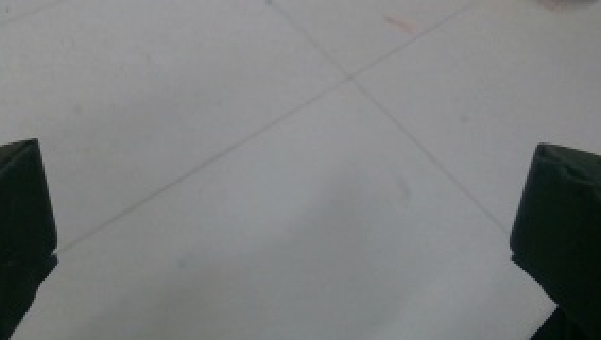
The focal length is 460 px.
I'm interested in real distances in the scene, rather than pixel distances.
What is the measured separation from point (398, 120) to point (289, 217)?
6.2 cm

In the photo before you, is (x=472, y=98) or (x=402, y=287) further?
(x=472, y=98)

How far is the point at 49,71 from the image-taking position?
0.160m

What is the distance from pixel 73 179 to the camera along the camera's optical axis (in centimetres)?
14.1

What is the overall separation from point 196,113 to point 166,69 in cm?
2.3

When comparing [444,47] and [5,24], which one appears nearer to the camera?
[5,24]

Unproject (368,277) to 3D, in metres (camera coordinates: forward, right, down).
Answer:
(0.146, 0.021, 0.034)

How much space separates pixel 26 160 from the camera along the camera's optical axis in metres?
0.071

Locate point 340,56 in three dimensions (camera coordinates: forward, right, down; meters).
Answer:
(0.193, 0.016, -0.046)

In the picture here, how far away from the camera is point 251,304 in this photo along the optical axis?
133mm

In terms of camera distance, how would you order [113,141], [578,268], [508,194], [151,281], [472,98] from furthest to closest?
1. [472,98]
2. [508,194]
3. [113,141]
4. [151,281]
5. [578,268]

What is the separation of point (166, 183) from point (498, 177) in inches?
4.73

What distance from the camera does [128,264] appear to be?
5.15 inches

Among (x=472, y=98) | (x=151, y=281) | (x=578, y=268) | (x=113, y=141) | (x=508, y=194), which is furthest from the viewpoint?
(x=472, y=98)

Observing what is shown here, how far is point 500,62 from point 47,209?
0.194 m

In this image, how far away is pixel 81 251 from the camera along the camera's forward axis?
13.0cm

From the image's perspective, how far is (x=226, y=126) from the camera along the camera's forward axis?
0.164m

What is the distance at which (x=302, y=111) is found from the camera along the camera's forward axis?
6.86 inches

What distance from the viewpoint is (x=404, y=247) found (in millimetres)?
154

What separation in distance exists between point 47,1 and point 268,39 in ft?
0.290

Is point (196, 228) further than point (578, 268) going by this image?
Yes

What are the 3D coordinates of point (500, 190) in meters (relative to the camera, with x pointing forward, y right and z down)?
(0.175, 0.072, 0.008)

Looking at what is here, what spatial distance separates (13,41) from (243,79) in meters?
0.086
